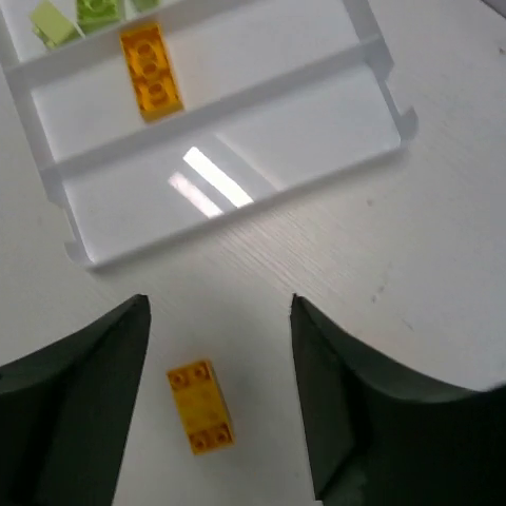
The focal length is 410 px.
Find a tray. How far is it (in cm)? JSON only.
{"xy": [287, 99], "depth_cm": 32.1}
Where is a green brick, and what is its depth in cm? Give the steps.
Location: (97, 15)
Edges: (77, 17), (121, 17)
Size in pixels = 121 − 77 = 44 px
Actual size ≈ 3.4 cm
Distance from the camera = focal length × actual size / size in pixels = 410 × 3.4 / 44 = 31.7 cm
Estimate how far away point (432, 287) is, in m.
0.310
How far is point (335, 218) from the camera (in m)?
0.316
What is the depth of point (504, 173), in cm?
31.1
